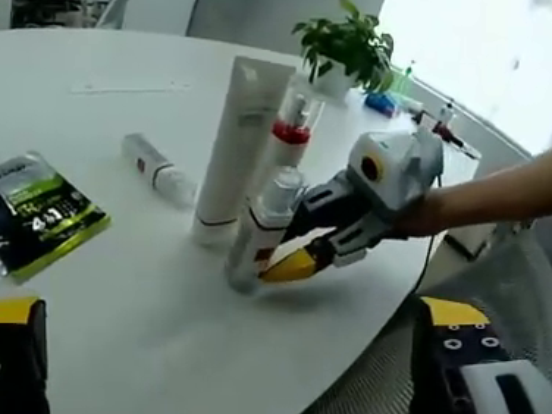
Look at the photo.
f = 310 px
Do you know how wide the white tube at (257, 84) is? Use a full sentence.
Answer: From the image, the width of the white tube at (257, 84) is estimated at 4 centimetres.
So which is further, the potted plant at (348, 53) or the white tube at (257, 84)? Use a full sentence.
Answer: Between the potted plant at (348, 53) and the white tube at (257, 84), the object deeper in the scene is the potted plant.
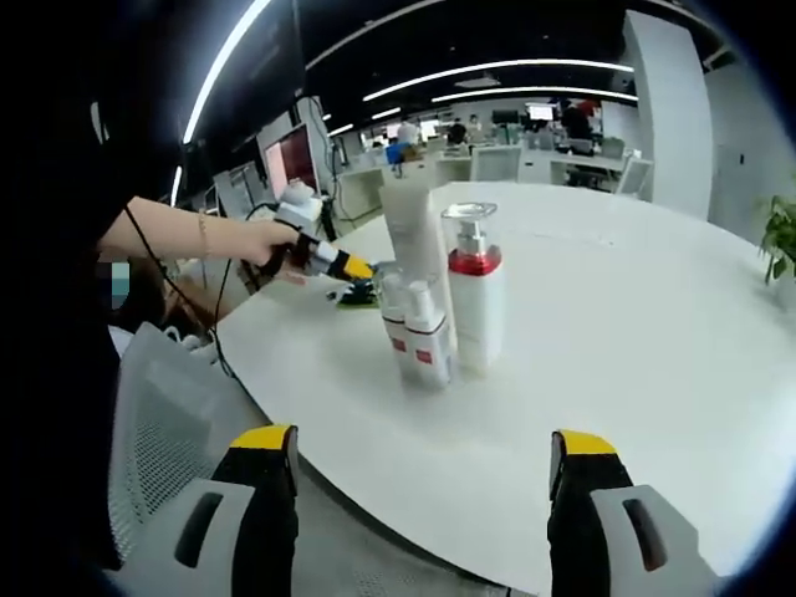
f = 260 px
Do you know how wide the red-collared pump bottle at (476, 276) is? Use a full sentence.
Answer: From the image, the width of the red-collared pump bottle at (476, 276) is estimated at 5 centimetres.
